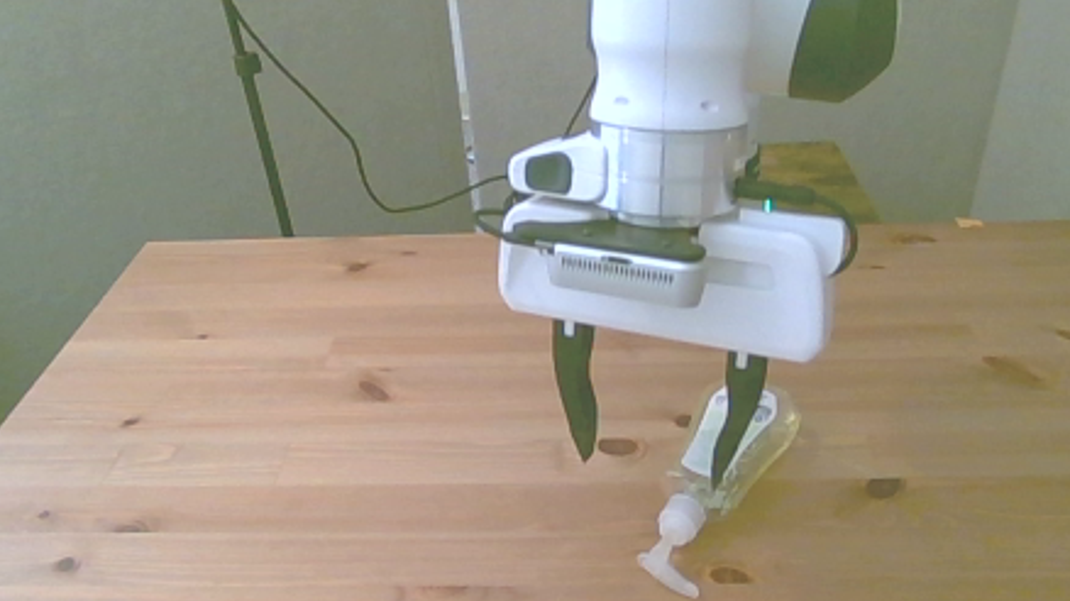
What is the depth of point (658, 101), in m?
0.49
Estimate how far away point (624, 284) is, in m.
0.56
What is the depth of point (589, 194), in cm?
52.7
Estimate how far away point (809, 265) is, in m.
0.51
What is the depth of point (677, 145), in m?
0.50
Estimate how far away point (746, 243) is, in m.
0.52
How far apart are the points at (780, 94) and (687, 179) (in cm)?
12.1
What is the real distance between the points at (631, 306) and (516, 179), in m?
0.10
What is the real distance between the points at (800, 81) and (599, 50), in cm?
13.4
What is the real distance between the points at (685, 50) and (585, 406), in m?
0.24
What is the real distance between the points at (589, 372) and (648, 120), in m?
0.18
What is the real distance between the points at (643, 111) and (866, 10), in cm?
14.8
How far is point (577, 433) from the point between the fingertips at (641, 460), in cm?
4.4
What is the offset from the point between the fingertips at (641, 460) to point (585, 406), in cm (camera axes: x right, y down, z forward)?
-3.6, -3.4, 0.1
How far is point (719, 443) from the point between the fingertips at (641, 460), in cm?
6.2
